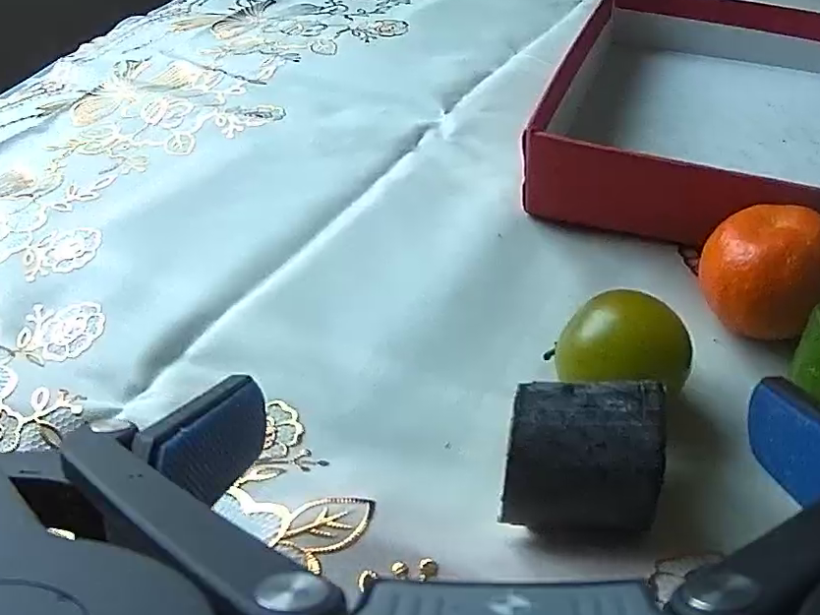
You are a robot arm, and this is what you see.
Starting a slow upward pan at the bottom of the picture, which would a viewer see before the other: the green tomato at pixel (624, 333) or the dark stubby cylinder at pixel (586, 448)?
The dark stubby cylinder.
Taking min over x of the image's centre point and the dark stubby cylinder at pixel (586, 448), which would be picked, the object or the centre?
The centre.
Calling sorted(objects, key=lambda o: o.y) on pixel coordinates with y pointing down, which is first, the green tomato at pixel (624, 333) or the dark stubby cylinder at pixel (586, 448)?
The green tomato.
